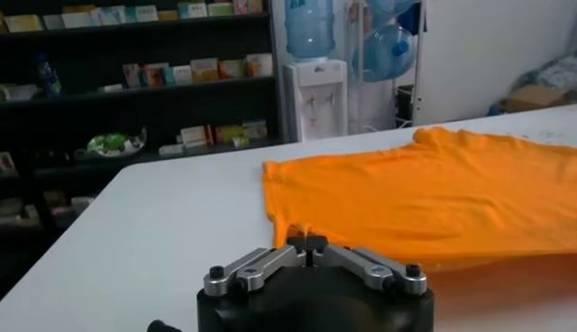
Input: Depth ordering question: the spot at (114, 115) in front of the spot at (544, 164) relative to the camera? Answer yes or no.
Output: No.
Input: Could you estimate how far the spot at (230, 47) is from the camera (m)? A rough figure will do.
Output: Its depth is about 1.7 meters.
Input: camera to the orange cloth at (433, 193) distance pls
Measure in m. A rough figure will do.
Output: Looks like 0.4 meters.
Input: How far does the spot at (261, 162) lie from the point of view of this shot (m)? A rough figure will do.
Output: It's roughly 0.6 meters from the lens.
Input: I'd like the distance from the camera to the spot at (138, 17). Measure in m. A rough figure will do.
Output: 1.5 meters from the camera.
